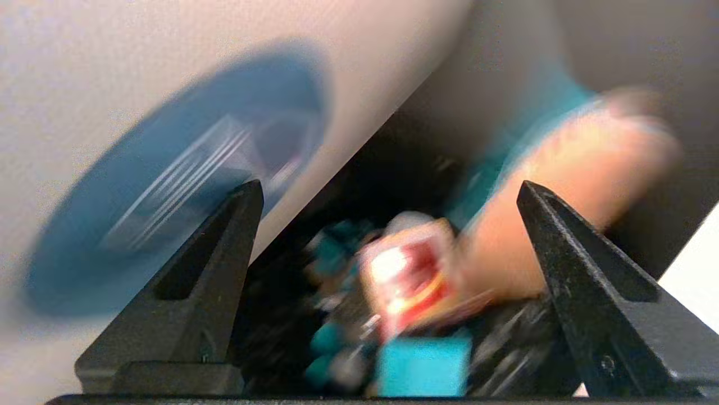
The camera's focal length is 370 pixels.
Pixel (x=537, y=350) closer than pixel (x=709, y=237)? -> No
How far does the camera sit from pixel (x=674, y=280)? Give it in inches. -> Roughly 5.5 inches.
